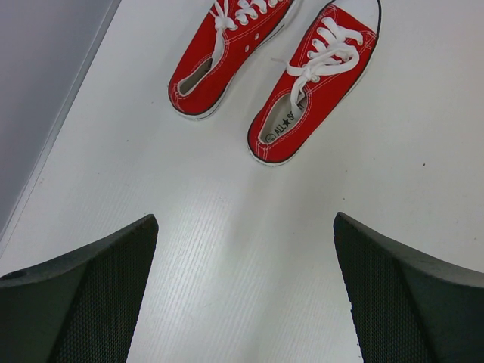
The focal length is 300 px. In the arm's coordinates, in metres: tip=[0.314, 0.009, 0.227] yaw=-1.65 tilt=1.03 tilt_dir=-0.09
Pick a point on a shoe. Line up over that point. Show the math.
Shoe: pixel (236, 26)
Spot straight below the gripper: (242, 224)
Error right in the image ≈ -0.006 m
Error up in the image ≈ 0.213 m
Image right, in the arm's axes = (cos(yaw), sin(yaw)) = (cos(-1.65), sin(-1.65)) = (-0.079, -0.997)
Image up, in the arm's axes = (-sin(yaw), cos(yaw)) = (0.997, -0.079)
Move = error right × image right + error up × image up = -0.006 × (-0.079, -0.997) + 0.213 × (0.997, -0.079) = (0.213, -0.011) m
Goal = tip + move = (0.314, 0.009) + (0.213, -0.011) = (0.527, -0.002) m
Distance to move = √(0.213² + (-0.011)²) = 0.213 m
Lined up to begin with (within 0.02 m)? 0.213 ≥ 0.02, so no
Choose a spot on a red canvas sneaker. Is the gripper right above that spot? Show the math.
Red canvas sneaker: pixel (328, 63)
Spot straight below the gripper: (242, 224)
Error right in the image ≈ 0.097 m
Error up in the image ≈ 0.176 m
Image right, in the arm's axes = (cos(yaw), sin(yaw)) = (cos(-1.65), sin(-1.65)) = (-0.079, -0.997)
Image up, in the arm's axes = (-sin(yaw), cos(yaw)) = (0.997, -0.079)
Move = error right × image right + error up × image up = 0.097 × (-0.079, -0.997) + 0.176 × (0.997, -0.079) = (0.168, -0.111) m
Goal = tip + move = (0.314, 0.009) + (0.168, -0.111) = (0.482, -0.102) m
Distance to move = √(0.168² + (-0.111)²) = 0.201 m
Lined up (within 0.02 m)? 0.201 ≥ 0.02, so no
